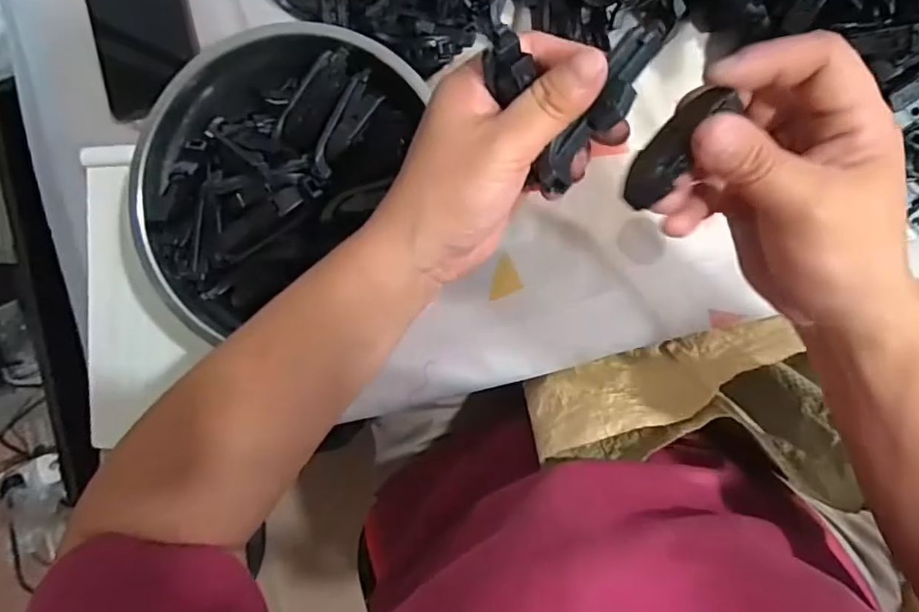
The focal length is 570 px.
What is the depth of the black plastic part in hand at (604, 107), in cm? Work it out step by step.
Edges: (659, 23), (543, 195)
Actual span ≈ 8.4 cm
Apparent span = sqrt((659 - 543)^2 + (195 - 23)^2) = 207 px
Distance from the camera = focal length * actual span / apparent span = 570 * 8.4 / 207 = 23.1 cm
